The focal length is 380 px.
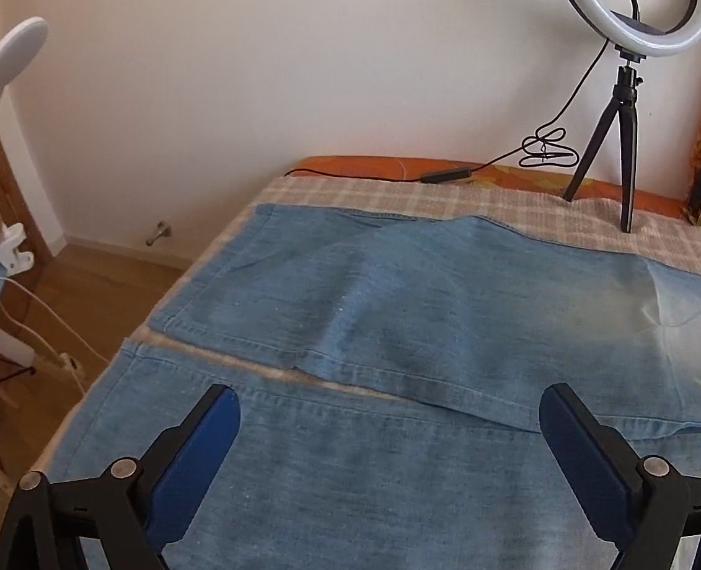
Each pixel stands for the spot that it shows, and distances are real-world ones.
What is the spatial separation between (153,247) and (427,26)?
3.028 feet

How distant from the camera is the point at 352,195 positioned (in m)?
0.49

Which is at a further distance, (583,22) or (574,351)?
(583,22)

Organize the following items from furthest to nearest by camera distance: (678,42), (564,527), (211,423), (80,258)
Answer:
(80,258), (678,42), (564,527), (211,423)

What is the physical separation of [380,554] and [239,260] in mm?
318

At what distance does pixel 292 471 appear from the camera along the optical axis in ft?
0.74

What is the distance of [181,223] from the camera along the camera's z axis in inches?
35.17

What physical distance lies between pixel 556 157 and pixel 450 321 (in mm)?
343

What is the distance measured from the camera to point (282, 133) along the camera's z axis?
2.045 feet

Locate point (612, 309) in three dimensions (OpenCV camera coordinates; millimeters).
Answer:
(235, 23, 287)

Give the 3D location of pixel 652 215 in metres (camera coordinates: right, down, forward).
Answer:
(0.399, -0.093, 0.386)

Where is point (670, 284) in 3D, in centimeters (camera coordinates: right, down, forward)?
(32.8, 0.0, 29.4)

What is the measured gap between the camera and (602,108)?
0.40 metres

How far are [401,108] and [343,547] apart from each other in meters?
0.54

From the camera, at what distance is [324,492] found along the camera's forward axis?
21.2 centimetres

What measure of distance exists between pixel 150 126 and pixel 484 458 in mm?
858

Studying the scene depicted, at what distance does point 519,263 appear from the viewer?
34.7cm

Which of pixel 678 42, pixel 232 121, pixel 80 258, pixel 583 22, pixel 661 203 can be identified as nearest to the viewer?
pixel 678 42

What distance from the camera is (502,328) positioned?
0.961 ft

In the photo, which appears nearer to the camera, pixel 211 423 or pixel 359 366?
pixel 211 423

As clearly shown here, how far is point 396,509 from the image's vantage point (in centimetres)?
19.7

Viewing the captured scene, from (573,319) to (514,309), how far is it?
0.05 meters
